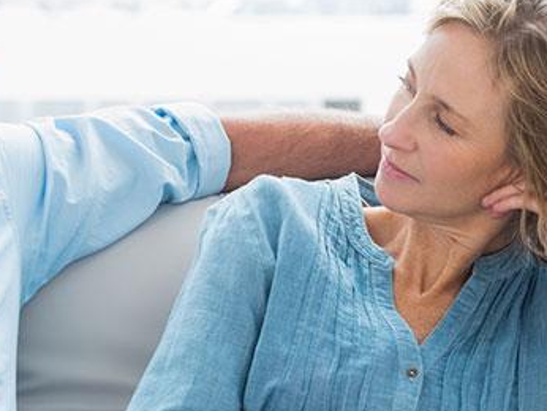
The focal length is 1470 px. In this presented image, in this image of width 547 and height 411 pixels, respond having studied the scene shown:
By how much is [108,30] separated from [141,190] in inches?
41.6

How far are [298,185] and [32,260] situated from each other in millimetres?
365

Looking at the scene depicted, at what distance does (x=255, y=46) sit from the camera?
2945 millimetres

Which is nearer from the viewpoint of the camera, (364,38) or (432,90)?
(432,90)

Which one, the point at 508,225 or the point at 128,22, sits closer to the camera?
the point at 508,225

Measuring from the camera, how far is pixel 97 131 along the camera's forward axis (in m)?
1.95

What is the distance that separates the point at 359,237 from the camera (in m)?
1.76

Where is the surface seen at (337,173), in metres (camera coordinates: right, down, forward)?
(0.09, -0.04, 1.98)

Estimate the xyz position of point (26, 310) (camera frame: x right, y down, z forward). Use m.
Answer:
(-0.32, 0.14, 1.91)

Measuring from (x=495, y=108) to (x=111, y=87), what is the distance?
4.66 feet

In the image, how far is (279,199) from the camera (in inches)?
69.0

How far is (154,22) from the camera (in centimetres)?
293

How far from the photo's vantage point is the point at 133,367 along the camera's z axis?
1.88 m

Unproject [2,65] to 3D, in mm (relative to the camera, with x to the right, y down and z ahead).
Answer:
(-542, -280, 2903)

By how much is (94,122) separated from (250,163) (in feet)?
0.73

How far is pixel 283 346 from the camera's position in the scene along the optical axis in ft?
5.53

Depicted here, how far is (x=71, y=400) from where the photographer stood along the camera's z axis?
1875 millimetres

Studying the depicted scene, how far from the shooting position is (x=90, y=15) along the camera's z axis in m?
2.92

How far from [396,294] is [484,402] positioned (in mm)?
162

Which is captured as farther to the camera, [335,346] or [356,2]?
[356,2]

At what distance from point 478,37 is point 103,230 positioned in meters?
0.57
